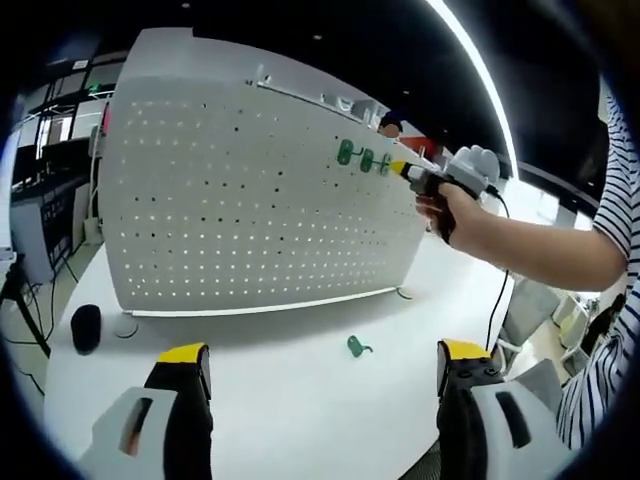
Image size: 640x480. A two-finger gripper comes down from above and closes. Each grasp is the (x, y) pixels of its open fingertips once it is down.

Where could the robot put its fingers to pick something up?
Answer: [[348, 333], [363, 362]]

